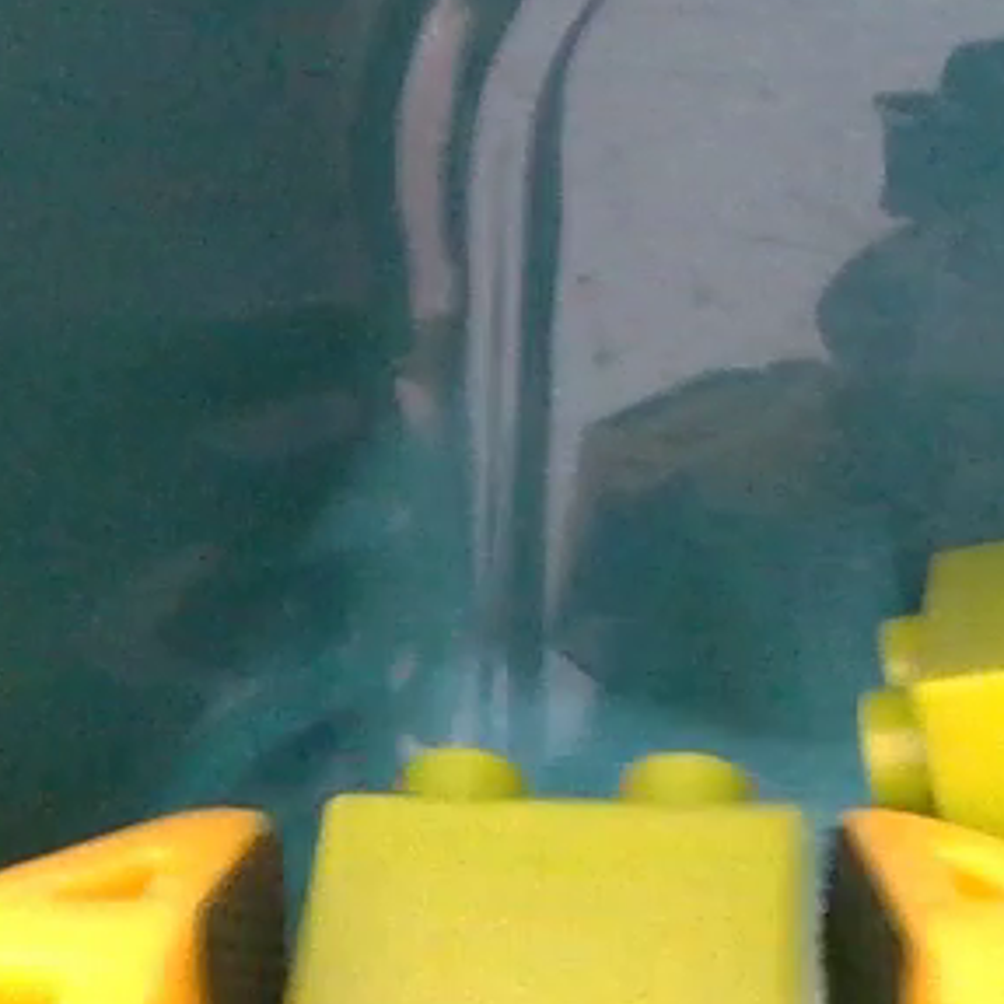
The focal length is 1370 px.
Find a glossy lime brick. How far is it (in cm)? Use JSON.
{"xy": [536, 984], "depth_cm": 8.2}
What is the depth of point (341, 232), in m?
0.119
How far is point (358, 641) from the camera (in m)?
0.129
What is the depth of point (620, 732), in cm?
12.9
